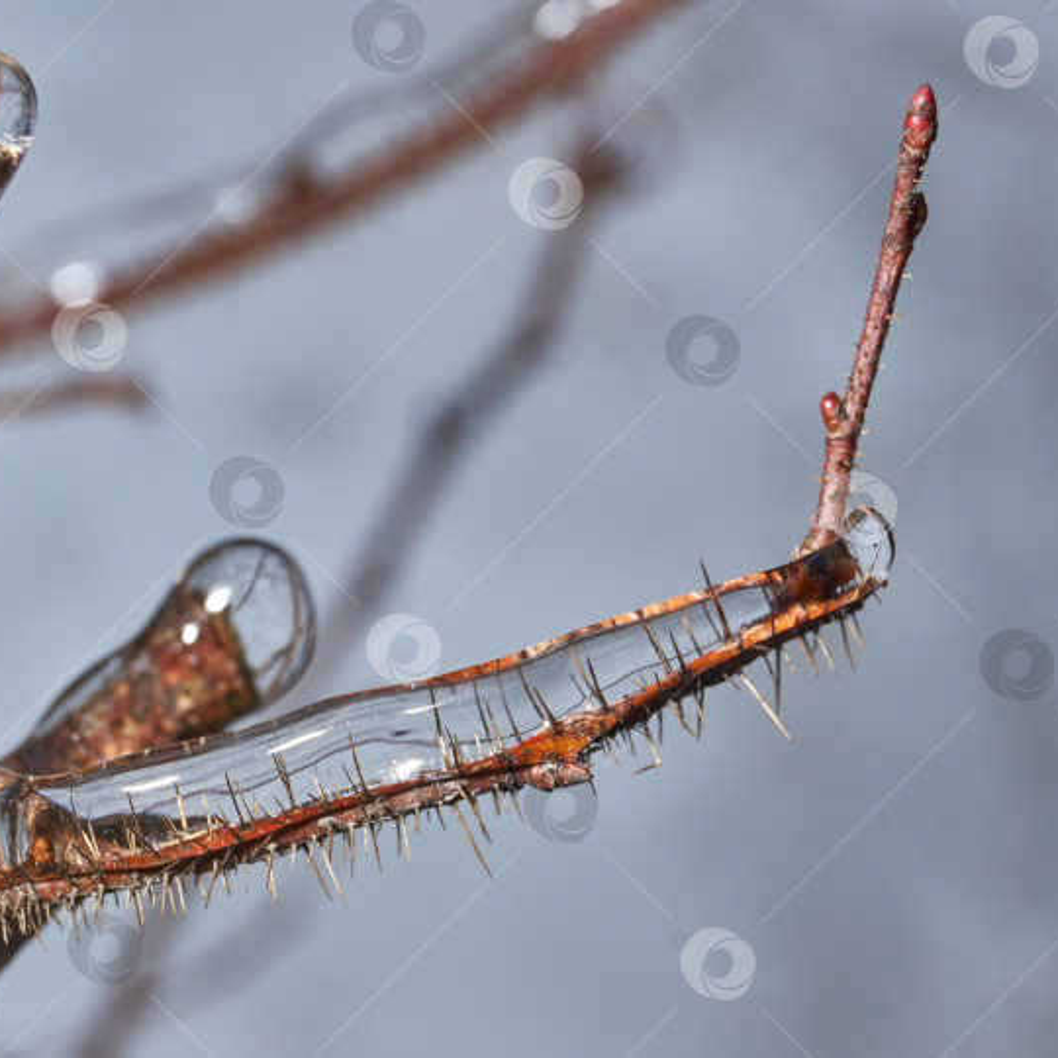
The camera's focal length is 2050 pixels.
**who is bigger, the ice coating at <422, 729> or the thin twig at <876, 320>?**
ice coating

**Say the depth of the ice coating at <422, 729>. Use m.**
0.111

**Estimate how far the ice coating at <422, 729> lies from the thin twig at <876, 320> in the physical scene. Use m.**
0.033

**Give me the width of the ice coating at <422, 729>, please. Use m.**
0.006

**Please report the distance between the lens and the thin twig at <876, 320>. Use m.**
0.107

